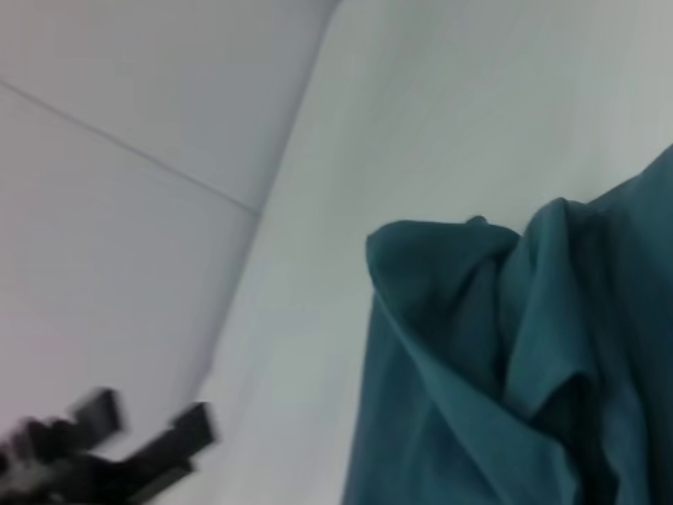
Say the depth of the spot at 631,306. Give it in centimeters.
Roughly 37.0 centimeters from the viewpoint.

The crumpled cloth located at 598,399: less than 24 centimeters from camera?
no

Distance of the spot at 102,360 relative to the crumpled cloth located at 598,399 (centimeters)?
roughly 72.5 centimeters

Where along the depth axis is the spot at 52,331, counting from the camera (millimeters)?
962 millimeters from the camera.

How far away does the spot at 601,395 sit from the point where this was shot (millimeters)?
It's roughly 349 millimeters from the lens.

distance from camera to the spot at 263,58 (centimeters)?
The depth is 120.0 centimeters.

